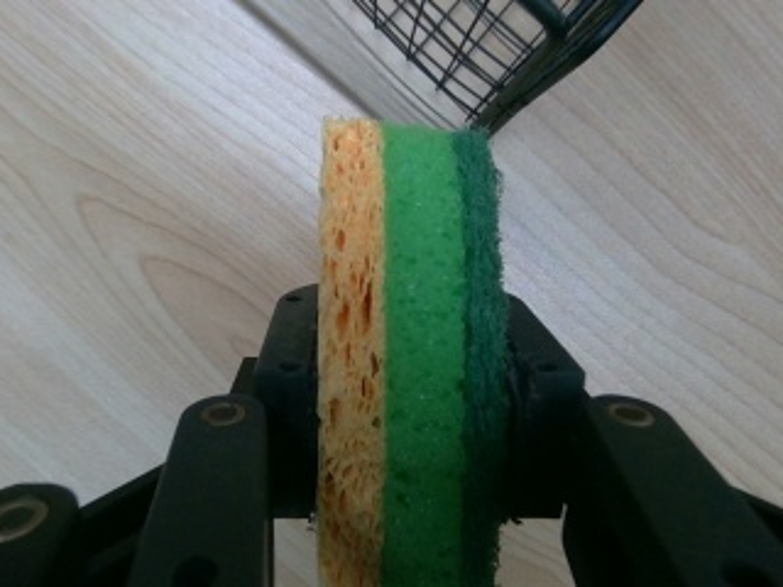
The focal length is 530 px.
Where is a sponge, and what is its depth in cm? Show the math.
Location: (412, 402)
Edges: (319, 352), (502, 352)
Apparent size = 502 - 319 = 183 px
Physical size ≈ 2.6 cm
Depth = focal length · physical size / apparent size = 530 · 2.6 / 183 = 7.5 cm
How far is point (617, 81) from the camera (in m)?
0.167
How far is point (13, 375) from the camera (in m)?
0.176
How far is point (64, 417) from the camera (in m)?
0.177
